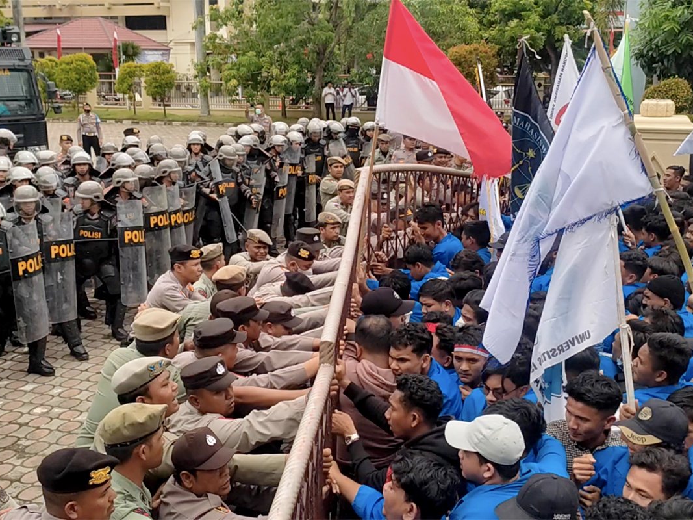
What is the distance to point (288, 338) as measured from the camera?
4901 millimetres

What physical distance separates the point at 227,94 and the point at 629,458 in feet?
88.9

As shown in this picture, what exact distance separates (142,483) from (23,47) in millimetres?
13131

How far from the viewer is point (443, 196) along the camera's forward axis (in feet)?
29.8

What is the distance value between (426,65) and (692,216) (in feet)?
11.7

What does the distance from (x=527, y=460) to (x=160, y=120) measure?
27551 mm

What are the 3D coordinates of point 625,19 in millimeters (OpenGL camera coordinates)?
(3243, 2787, -8669)

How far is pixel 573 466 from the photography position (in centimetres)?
329

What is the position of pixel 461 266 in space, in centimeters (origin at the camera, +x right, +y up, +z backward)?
(96, -5, -621)

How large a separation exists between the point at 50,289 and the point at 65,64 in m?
24.0

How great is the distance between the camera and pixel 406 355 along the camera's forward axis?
13.2ft

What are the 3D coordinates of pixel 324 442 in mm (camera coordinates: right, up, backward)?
(-96, -793, -3244)

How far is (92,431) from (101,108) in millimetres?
30111

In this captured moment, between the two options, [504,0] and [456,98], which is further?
[504,0]

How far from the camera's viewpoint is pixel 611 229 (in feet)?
11.8

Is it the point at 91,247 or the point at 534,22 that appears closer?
the point at 91,247

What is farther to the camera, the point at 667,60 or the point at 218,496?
the point at 667,60

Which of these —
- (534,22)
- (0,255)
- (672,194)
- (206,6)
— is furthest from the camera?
(206,6)

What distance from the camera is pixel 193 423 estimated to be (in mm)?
3755

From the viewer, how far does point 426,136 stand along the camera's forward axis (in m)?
5.73

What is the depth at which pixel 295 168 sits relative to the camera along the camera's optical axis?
1127 cm

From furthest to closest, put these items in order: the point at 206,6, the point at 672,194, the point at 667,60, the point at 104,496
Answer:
the point at 206,6 > the point at 667,60 > the point at 672,194 > the point at 104,496

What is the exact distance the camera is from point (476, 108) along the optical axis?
582 centimetres
